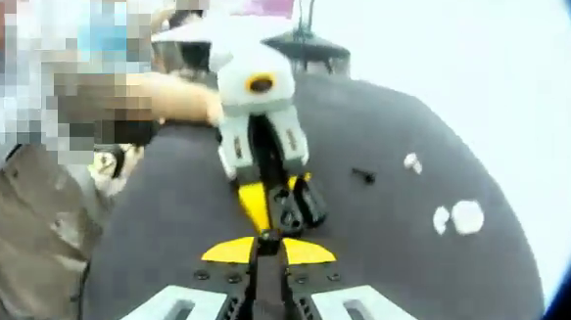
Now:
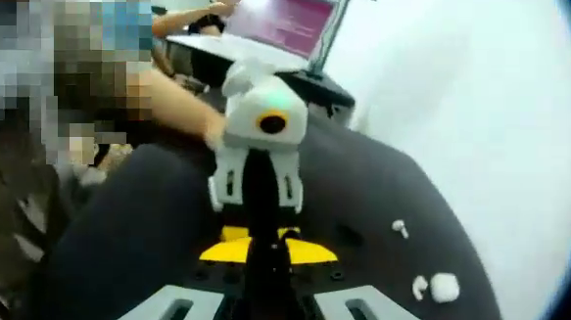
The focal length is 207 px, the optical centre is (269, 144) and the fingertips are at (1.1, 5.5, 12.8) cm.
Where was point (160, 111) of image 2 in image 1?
[158, 106]
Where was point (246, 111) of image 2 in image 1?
[233, 80]
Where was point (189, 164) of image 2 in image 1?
[198, 143]
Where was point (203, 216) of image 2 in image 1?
[219, 184]
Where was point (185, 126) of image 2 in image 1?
[188, 112]
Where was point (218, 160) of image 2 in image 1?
[223, 132]
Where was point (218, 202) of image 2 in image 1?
[231, 167]
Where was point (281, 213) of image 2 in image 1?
[289, 165]
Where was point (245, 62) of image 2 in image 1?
[227, 38]
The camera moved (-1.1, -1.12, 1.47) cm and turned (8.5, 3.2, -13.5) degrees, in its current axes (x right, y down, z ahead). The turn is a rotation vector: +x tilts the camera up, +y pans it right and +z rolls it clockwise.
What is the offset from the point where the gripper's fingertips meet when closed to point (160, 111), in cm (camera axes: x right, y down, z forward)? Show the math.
Same point in image 1: (158, 106)
Lens distortion: too large to triangulate
Depth by eye ≈ 26.1 cm
Right of the camera ≈ -15.5 cm
Down from the camera ≈ -4.7 cm
From the fingertips = (right, down, depth) − fingertips = (-15.5, -4.7, 26.1) − (1.1, 5.5, 12.8) = (-16.6, -10.2, 13.3) cm
Would closing now pinch that exact spot? no
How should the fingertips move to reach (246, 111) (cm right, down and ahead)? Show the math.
Same point in image 1: (233, 80)
Lens distortion: small
Without the rotation = (233, 80) rotated by (-8.5, -3.2, 13.5) degrees = (235, 104)
Shift in x = 235 − 246 = -11 px
Pixels from centre = 235 − 269 = -34 px
Depth = (focal length × move right − pixels from centre × move ahead) / shift = (207 × (-1.1) − (-34) × 1.47) / (-11) = (-227.7 − (-49.98)) / (-11) = -177.72 / (-11) = 16.2 cm
Right of the camera = (x − centre x) × depth / focal length = (246 − 269) × 16.2 / 207 = -1.8 cm
Down from the camera = (y − centre y) × depth / focal length = (111 − 144) × 16.2 / 207 = -2.6 cm
From the fingertips = (right, down, depth) − fingertips = (-1.8, -2.6, 16.2) − (1.1, 5.5, 12.8) = (-2.9, -8.1, 3.4) cm
Would closing now pinch that exact spot? no
